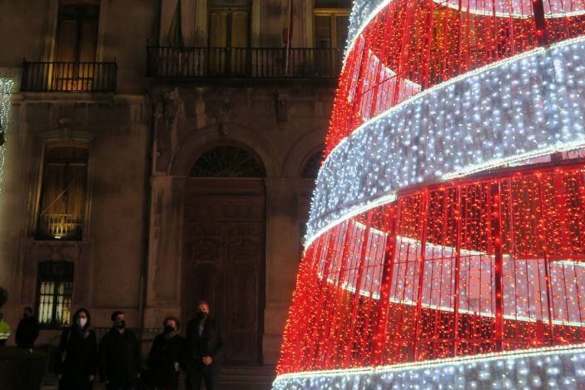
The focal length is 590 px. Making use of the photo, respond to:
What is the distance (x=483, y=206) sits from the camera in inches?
231

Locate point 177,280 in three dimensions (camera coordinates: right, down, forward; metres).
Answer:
(-2.62, 1.95, 13.24)

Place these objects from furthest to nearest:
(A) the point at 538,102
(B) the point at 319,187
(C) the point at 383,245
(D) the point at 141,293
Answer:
(D) the point at 141,293, (C) the point at 383,245, (B) the point at 319,187, (A) the point at 538,102

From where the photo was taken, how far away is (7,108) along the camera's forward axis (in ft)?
45.8

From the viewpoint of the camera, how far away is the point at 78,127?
1402cm

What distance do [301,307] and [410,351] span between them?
868mm

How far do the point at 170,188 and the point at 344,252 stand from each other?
10.5 meters

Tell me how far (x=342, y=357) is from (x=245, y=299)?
1011 cm

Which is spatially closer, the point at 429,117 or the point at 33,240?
the point at 429,117

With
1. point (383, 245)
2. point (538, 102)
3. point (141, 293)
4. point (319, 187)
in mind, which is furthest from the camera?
point (141, 293)

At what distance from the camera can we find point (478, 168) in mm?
2855

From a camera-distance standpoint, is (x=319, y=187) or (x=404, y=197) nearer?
(x=404, y=197)

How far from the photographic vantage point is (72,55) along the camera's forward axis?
1485 cm

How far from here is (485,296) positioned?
6.38m

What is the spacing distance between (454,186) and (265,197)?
11.0m

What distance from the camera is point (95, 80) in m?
14.3

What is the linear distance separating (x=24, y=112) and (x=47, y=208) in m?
2.46

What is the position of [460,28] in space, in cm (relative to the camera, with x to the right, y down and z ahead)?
(98, -98, 358)

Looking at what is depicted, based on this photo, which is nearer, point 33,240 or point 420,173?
point 420,173

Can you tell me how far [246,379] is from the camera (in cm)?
1174

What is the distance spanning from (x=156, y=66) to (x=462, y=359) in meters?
12.6

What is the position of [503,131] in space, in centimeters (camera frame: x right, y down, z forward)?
(96, -29, 281)

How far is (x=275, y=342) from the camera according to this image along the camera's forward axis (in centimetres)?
1286
